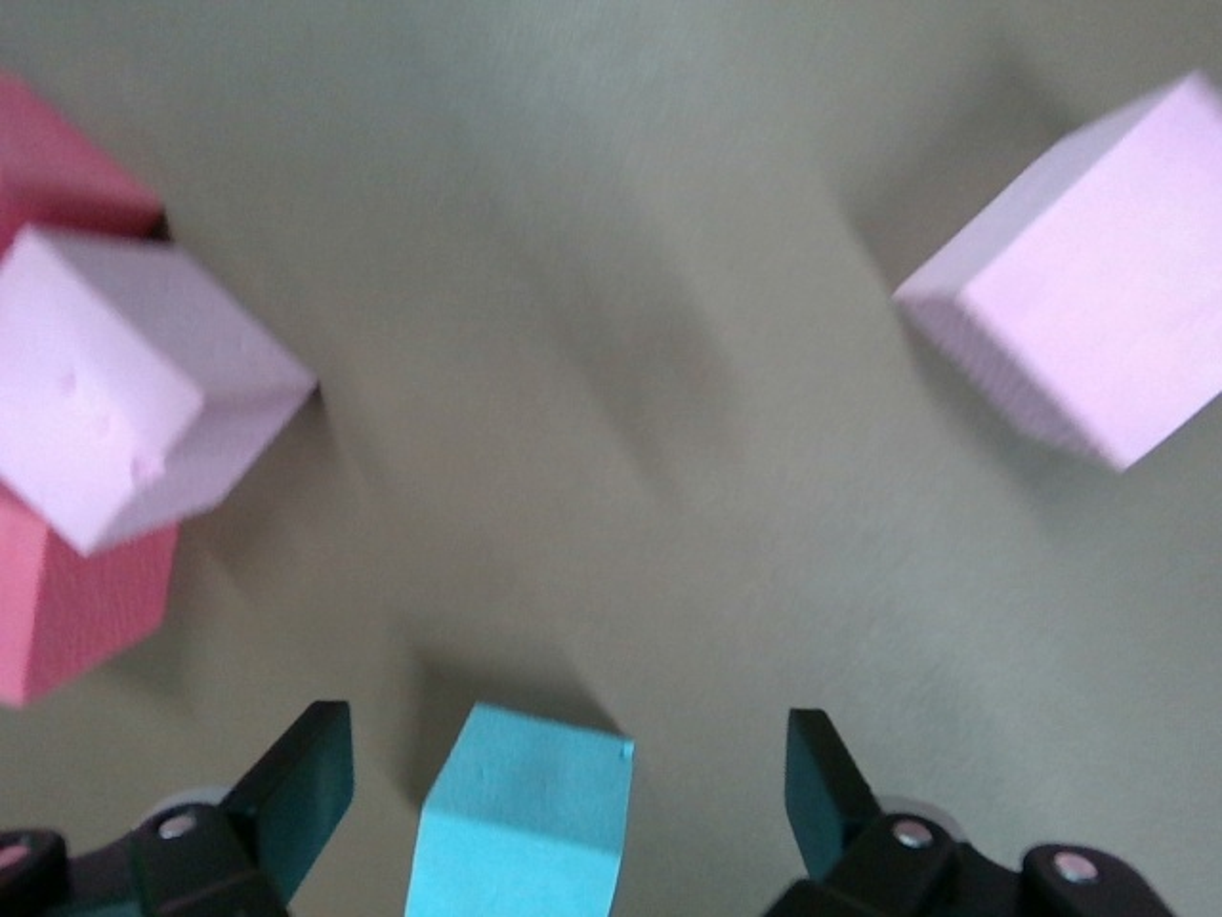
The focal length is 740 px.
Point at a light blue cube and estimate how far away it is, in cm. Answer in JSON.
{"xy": [526, 812], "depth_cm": 21.8}
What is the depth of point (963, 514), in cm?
23.8
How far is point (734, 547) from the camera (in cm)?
24.7
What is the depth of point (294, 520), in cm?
25.9
